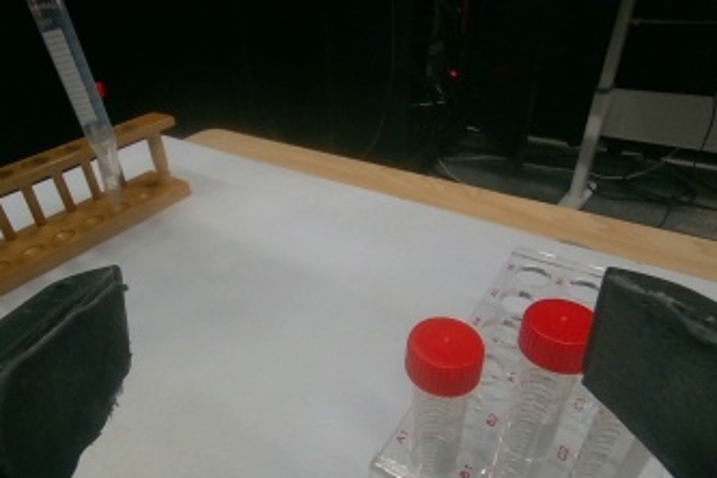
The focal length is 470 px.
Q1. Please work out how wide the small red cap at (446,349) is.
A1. 2 centimeters

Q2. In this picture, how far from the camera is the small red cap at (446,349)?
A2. 13 centimeters

